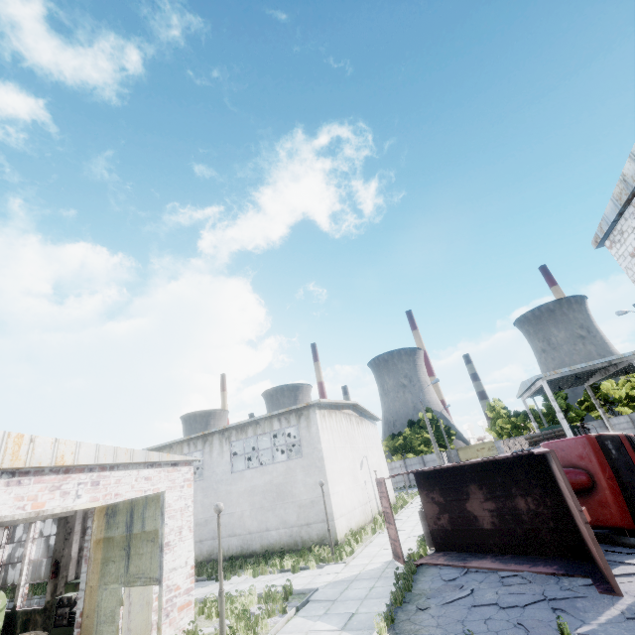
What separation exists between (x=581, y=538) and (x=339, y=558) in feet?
32.2

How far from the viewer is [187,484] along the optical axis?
11.4m

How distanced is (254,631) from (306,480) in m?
10.8

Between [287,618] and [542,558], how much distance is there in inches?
319

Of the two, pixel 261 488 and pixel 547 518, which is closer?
pixel 547 518

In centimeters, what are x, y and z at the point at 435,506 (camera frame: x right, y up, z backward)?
(489, -786, -1320)

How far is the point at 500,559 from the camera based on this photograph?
10.6 m

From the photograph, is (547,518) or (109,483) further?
(547,518)

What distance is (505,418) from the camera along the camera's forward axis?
59.1m

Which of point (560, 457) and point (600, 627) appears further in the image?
point (560, 457)

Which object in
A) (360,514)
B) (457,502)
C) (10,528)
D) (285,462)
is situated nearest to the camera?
(457,502)

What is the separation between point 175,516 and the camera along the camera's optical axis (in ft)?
34.6

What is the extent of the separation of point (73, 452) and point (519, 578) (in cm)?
1276

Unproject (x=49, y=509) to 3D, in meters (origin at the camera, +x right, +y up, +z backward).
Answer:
(-6.43, -4.60, -7.60)

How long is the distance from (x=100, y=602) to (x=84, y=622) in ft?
2.10

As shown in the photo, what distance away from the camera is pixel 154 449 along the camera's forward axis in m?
25.4

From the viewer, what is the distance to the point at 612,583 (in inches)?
283

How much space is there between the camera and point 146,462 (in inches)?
403

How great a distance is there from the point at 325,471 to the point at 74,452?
1428 cm

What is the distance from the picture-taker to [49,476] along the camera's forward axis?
7828 mm

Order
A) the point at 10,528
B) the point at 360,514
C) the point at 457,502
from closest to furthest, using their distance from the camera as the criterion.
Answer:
the point at 457,502
the point at 10,528
the point at 360,514

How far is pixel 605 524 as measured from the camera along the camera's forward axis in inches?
400

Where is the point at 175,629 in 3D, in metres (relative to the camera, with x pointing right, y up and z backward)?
(-4.19, -9.18, -9.34)
